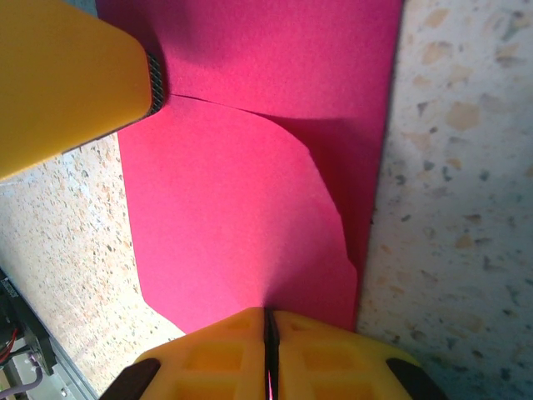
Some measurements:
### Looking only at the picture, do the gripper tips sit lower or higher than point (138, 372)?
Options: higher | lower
higher

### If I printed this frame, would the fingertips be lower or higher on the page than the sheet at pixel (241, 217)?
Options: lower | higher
lower

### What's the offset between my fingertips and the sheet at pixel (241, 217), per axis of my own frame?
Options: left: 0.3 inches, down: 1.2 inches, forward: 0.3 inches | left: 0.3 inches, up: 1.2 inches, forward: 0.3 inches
left: 0.3 inches, up: 1.2 inches, forward: 0.3 inches

